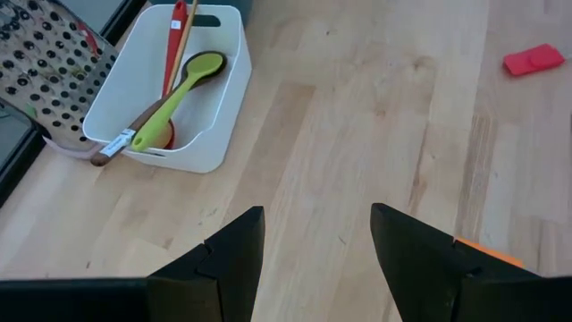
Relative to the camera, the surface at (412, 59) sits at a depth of 14.5 inches.
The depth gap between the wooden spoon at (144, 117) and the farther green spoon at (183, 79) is 2.6 inches.
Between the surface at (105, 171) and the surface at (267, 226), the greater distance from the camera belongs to the surface at (105, 171).
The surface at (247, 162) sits 13.8 inches from the camera.
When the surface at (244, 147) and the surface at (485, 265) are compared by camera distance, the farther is the surface at (244, 147).
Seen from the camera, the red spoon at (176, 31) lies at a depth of 13.6 inches.
